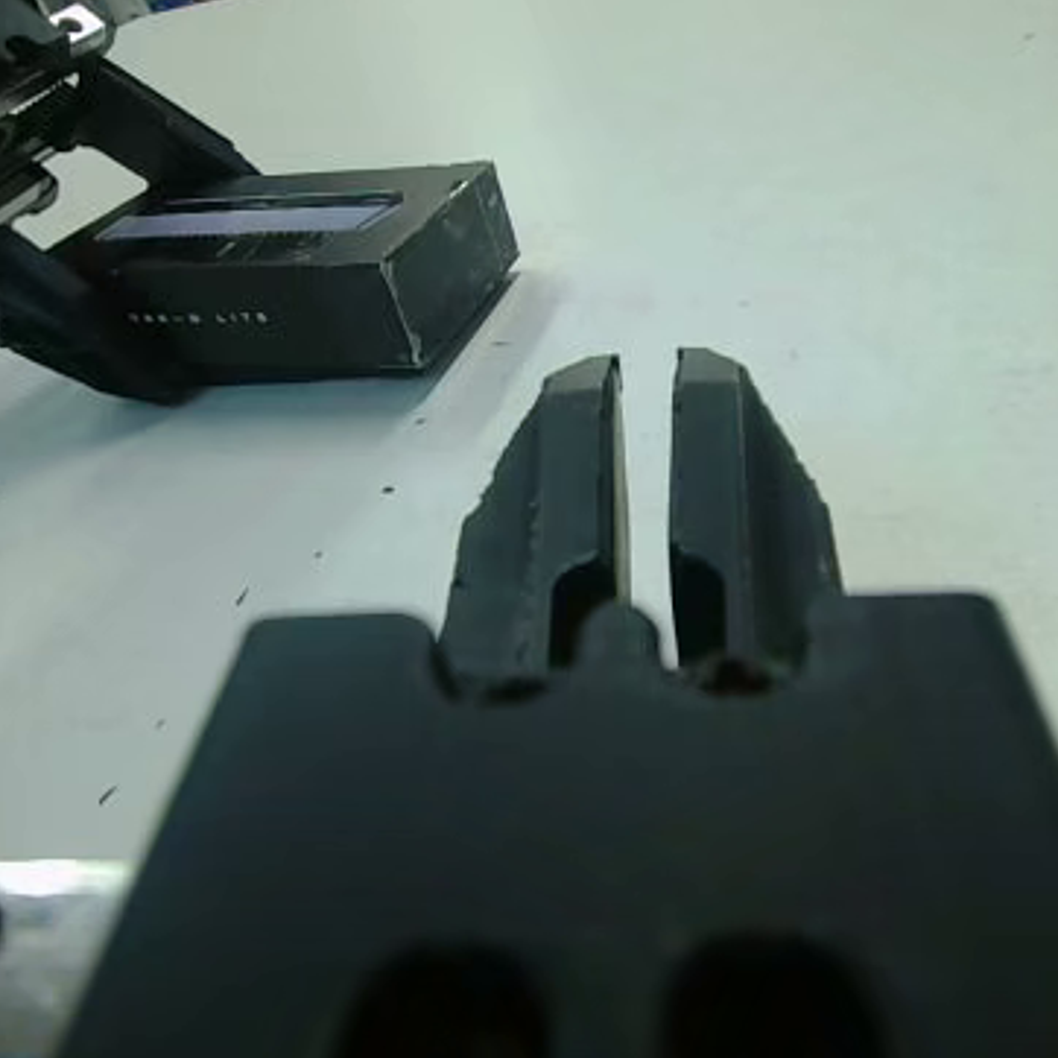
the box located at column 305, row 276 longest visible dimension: 9.7 cm.
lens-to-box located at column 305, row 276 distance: 18.6 cm.
